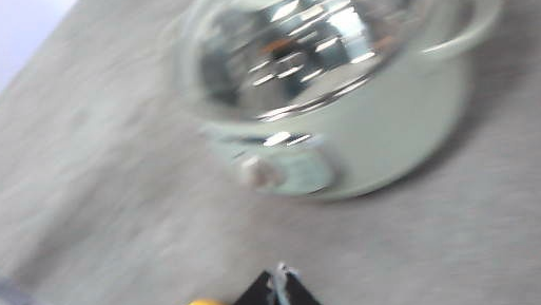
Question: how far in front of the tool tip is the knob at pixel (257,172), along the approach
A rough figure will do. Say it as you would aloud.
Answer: twenty-four centimetres

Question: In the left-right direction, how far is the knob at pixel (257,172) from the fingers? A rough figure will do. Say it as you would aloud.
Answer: left by two centimetres

